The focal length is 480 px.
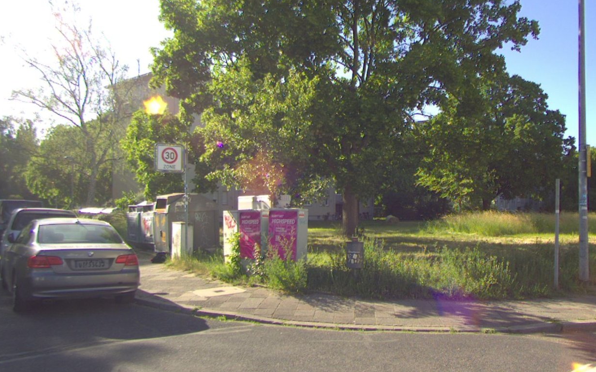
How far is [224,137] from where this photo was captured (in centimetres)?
1034

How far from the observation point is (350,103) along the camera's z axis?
15.5 metres

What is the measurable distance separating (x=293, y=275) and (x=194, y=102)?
9.44 metres

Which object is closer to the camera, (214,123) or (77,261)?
(77,261)

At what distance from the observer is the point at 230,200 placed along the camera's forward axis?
4841cm

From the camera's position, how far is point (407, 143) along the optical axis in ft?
66.5

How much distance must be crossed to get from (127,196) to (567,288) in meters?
37.7

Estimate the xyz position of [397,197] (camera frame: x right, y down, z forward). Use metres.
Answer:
(13.04, 1.44, 62.62)

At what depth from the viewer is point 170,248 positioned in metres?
12.7

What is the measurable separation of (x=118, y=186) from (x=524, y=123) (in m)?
40.1

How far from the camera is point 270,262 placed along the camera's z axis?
817 centimetres

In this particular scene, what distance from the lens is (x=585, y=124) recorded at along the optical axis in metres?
9.06

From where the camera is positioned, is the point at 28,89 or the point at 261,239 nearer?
the point at 261,239

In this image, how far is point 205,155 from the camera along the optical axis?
50.2ft

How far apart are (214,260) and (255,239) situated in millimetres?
2184

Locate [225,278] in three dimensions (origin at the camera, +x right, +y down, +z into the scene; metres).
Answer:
(-1.47, 1.80, 9.80)

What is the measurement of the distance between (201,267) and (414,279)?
4.86 meters

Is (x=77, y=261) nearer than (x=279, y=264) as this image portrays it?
Yes

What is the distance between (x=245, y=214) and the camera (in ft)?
33.0

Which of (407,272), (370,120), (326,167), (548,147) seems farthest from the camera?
(548,147)

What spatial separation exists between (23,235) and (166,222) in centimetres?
579

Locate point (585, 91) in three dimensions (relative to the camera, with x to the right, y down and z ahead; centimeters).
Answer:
(551, -175, 911)

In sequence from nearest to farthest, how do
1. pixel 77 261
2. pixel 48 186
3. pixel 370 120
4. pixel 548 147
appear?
pixel 77 261
pixel 370 120
pixel 548 147
pixel 48 186
